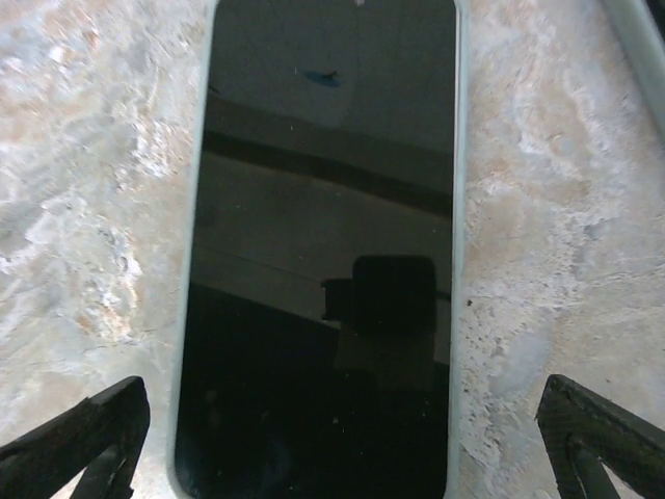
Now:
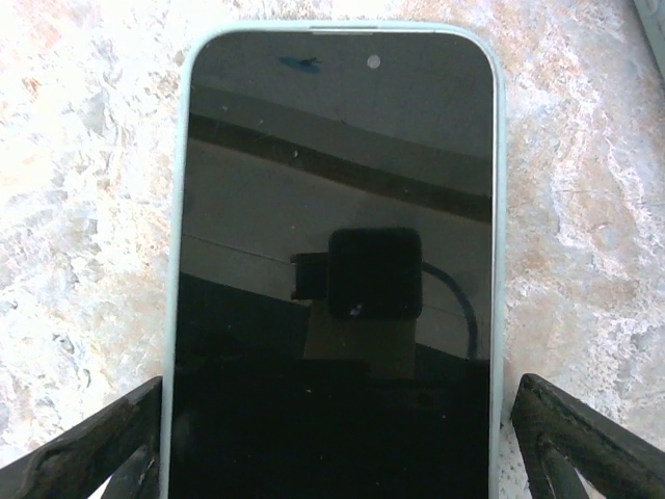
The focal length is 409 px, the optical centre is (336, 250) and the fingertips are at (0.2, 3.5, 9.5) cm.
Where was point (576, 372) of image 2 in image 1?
[536, 257]
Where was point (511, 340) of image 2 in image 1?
[479, 230]
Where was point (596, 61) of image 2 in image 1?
[553, 2]
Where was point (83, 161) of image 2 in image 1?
[128, 93]
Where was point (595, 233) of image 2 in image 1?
[552, 141]
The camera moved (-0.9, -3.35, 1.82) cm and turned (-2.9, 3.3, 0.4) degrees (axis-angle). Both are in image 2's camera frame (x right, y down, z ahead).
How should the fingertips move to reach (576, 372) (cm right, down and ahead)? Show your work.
In image 1: (536, 257)
Lens distortion: small
Corrected for the turn = (536, 257) rotated by (2.9, -3.3, -0.4) degrees = (508, 235)
Parallax in y = 235 − 372 = -137 px
Pixels from centre = 235 − 250 = -15 px
Depth = (focal length × move down − pixels from centre × move ahead) / parallax = (409 × (-3.35) − (-15) × 1.82) / (-137) = (-1370.15 − (-27.3)) / (-137) = -1342.85 / (-137) = 9.8 cm
Right of the camera = (x − centre x) × depth / focal length = (576 − 336) × 9.8 / 409 = 5.8 cm
Down from the camera = (y − centre y) × depth / focal length = (372 − 250) × 9.8 / 409 = 2.9 cm
From the fingertips = (right, down, depth) − fingertips = (5.8, 2.9, 9.8) − (0.2, 3.5, 9.5) = (5.6, -0.6, 0.3) cm
Would the fingertips close on that exact spot? no
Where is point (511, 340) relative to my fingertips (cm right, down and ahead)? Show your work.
In image 1: (479, 230)
Lens distortion: small
Corrected for the turn = (479, 230) rotated by (2.9, -3.3, -0.4) degrees = (453, 209)
Parallax in y = 209 − 340 = -131 px
Pixels from centre = 209 − 250 = -41 px
Depth = (focal length × move down − pixels from centre × move ahead) / parallax = (409 × (-3.35) − (-41) × 1.82) / (-131) = (-1370.15 − (-74.62)) / (-131) = -1295.53 / (-131) = 9.9 cm
Right of the camera = (x − centre x) × depth / focal length = (511 − 336) × 9.9 / 409 = 4.2 cm
Down from the camera = (y − centre y) × depth / focal length = (340 − 250) × 9.9 / 409 = 2.2 cm
From the fingertips = (right, down, depth) − fingertips = (4.2, 2.2, 9.9) − (0.2, 3.5, 9.5) = (4.0, -1.3, 0.4) cm
Would the fingertips close on that exact spot? maybe
